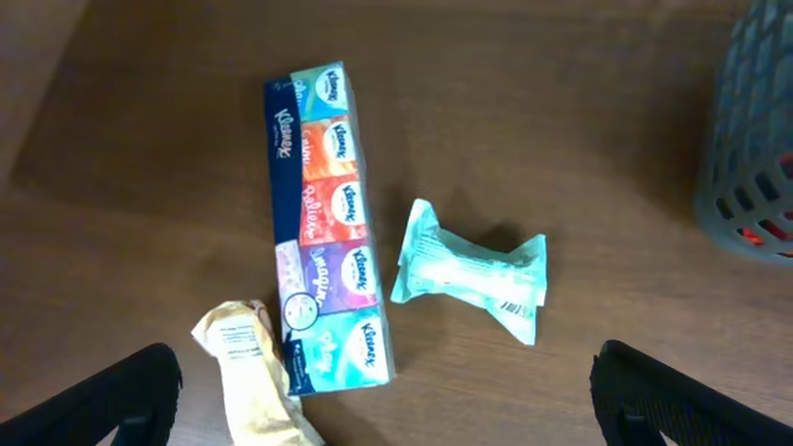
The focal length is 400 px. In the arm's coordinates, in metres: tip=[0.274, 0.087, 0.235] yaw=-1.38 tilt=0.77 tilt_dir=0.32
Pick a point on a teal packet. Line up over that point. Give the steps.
Teal packet: pixel (477, 269)
Going straight down, the gripper lands at: (432, 357)
Error right in the picture: about 0.035 m
Error up in the picture: about 0.062 m
Picture right, in the arm's axes = (cos(yaw), sin(yaw)) = (cos(-1.38), sin(-1.38)) = (0.190, -0.982)
Picture up, in the arm's axes = (-sin(yaw), cos(yaw)) = (0.982, 0.190)
Move = error right * picture right + error up * picture up = 0.035 * (0.190, -0.982) + 0.062 * (0.982, 0.190) = (0.068, -0.023) m
New position = tip + move = (0.274, 0.087) + (0.068, -0.023) = (0.342, 0.064) m
Length of the move = sqrt(0.068^2 + (-0.023)^2) = 0.072 m
Lined up before the move (within 0.02 m)? 0.072 >= 0.02, so no
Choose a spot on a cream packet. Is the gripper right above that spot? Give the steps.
Cream packet: pixel (248, 371)
Going straight down, the gripper lands at: (432, 357)
Error right in the picture: about -0.125 m
Error up in the picture: about -0.009 m
Picture right, in the arm's axes = (cos(yaw), sin(yaw)) = (cos(-1.38), sin(-1.38)) = (0.190, -0.982)
Picture up, in the arm's axes = (-sin(yaw), cos(yaw)) = (0.982, 0.190)
Move = error right * picture right + error up * picture up = -0.125 * (0.190, -0.982) + (-0.009) * (0.982, 0.190) = (-0.033, 0.121) m
New position = tip + move = (0.274, 0.087) + (-0.033, 0.121) = (0.241, 0.208) m
Length of the move = sqrt((-0.033)^2 + 0.121^2) = 0.125 m
Lined up (within 0.02 m)? 0.125 >= 0.02, so no
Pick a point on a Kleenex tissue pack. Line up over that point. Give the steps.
Kleenex tissue pack: pixel (325, 223)
Going straight down, the gripper lands at: (432, 357)
Error right in the picture: about -0.080 m
Error up in the picture: about 0.099 m
Picture right, in the arm's axes = (cos(yaw), sin(yaw)) = (cos(-1.38), sin(-1.38)) = (0.190, -0.982)
Picture up, in the arm's axes = (-sin(yaw), cos(yaw)) = (0.982, 0.190)
Move = error right * picture right + error up * picture up = -0.080 * (0.190, -0.982) + 0.099 * (0.982, 0.190) = (0.082, 0.097) m
New position = tip + move = (0.274, 0.087) + (0.082, 0.097) = (0.356, 0.184) m
Length of the move = sqrt(0.082^2 + 0.097^2) = 0.127 m
Lined up before the move (within 0.02 m)? 0.127 >= 0.02, so no
